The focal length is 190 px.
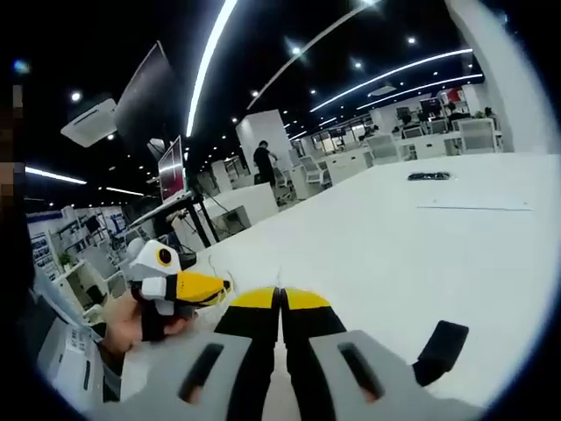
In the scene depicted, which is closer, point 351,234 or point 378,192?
point 351,234

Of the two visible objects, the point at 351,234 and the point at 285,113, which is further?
the point at 285,113

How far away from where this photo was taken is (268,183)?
2.155 m

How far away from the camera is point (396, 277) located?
17.3 centimetres

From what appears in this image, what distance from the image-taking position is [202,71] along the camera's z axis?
1.845m

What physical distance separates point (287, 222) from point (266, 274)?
243mm

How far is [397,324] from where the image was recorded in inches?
4.55

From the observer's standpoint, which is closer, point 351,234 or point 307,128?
point 351,234

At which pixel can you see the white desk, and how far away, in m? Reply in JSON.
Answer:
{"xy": [421, 254], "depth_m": 0.184}

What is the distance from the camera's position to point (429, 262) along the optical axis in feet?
0.535

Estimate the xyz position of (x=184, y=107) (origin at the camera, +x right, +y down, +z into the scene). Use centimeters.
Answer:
(-190.1, -202.1, 294.7)

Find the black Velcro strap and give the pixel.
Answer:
(441, 350)

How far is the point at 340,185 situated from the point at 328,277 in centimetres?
58.0

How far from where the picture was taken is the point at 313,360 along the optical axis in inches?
1.85

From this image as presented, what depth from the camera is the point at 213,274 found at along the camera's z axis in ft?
1.133

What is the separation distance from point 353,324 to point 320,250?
0.172m

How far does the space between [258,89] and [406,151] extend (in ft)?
10.631

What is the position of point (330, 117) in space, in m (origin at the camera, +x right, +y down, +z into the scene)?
(1.612, -2.902, 5.283)

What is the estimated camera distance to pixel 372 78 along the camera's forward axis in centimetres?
358.4
